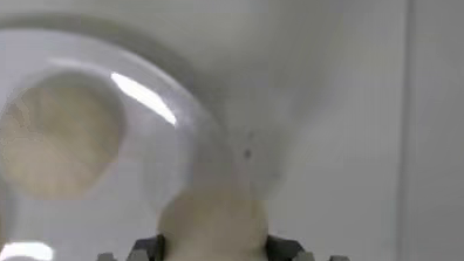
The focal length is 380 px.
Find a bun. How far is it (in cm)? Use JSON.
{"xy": [216, 220], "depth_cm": 23.3}
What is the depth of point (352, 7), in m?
0.349
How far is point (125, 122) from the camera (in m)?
0.292
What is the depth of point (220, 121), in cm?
31.9
